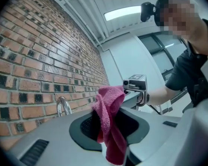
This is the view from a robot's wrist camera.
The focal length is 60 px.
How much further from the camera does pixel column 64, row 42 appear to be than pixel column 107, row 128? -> About 0.36 m.
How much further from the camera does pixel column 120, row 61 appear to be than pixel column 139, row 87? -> About 1.35 m.
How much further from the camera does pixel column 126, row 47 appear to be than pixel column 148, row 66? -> About 0.26 m.
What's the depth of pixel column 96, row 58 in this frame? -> About 1.31 m.
